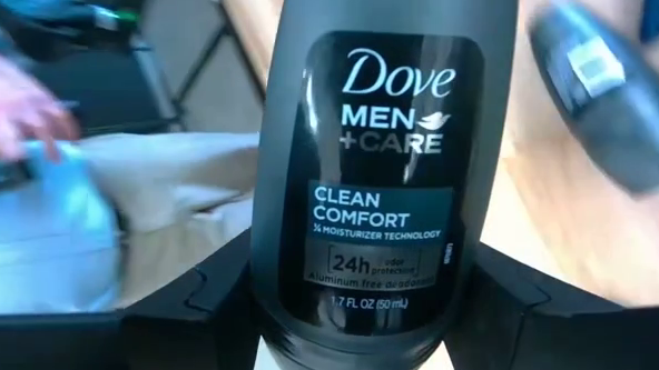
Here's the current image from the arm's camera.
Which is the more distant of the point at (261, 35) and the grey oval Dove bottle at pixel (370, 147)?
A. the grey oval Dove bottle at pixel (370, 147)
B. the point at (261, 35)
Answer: B.
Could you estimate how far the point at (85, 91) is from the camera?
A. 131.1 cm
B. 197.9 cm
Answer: B.
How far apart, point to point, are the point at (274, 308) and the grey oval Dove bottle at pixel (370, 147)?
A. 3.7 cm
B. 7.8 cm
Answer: A.
